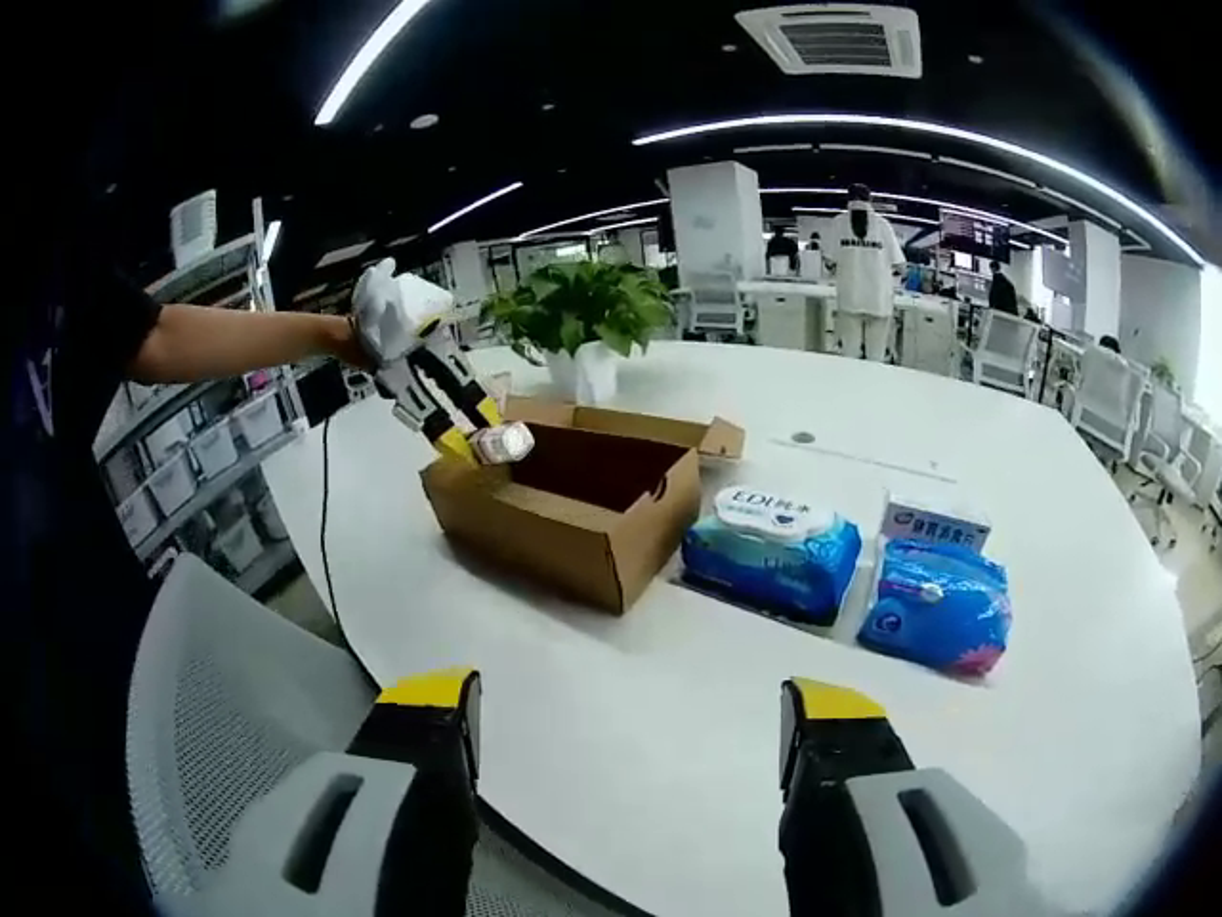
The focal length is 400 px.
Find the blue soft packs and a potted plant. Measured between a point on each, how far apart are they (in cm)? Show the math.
Blue soft packs: at (772, 554), depth ≈ 30.9 cm
Potted plant: at (579, 316), depth ≈ 68.5 cm
Gap across the image ≈ 42.8 cm
Depth gap = 68.5 − 30.9 = 37.6 cm
Straight-line distance = √(gap across the image² + depth gap²) = √(42.8² + 37.6²) = 57.0 cm
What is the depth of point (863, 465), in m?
0.495
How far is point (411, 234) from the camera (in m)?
4.707
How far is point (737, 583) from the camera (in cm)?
33.5
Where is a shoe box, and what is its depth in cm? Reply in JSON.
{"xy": [569, 501], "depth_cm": 50.5}
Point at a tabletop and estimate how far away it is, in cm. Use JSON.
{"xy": [726, 688], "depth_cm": 26.6}
